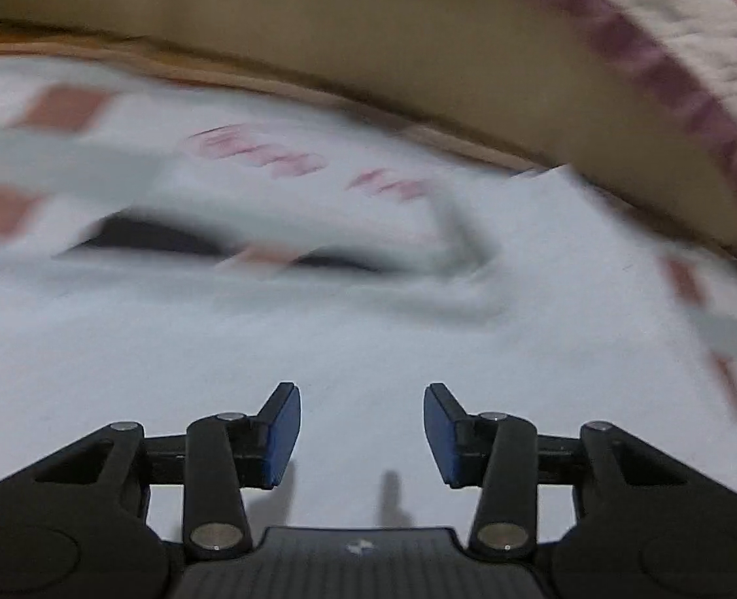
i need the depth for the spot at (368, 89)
about 434 mm
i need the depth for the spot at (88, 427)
about 197 mm
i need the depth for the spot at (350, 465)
about 232 mm
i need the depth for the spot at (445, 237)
about 370 mm
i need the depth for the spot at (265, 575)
about 54 mm
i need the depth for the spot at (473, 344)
about 309 mm
